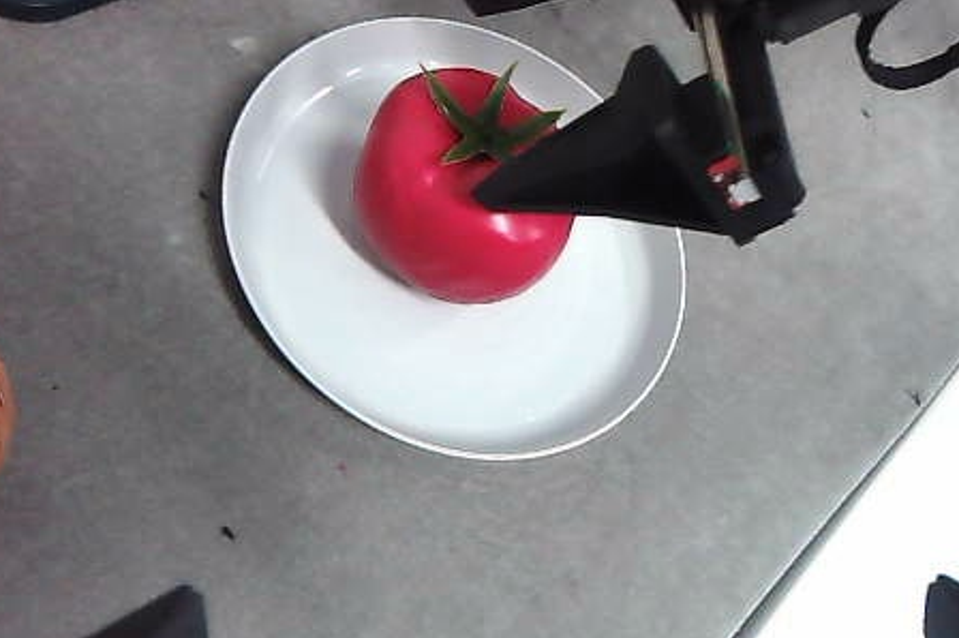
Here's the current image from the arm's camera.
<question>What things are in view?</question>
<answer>A tomato, a plate, black gripper parts and a grey surface.</answer>
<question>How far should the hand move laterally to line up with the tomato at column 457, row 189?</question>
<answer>Left 3.9 centimeters</answer>
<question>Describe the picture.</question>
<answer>A black gripper-like part reaches over a red tomato with a green stem top, which sits on a white plate on a grey surface.</answer>
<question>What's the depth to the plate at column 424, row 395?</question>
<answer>36.1 centimeters</answer>
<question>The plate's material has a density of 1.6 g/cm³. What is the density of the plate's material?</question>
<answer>The plate's material has a density of 1.6 g/cm³.</answer>
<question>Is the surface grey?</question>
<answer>Yes, it is grey.</answer>
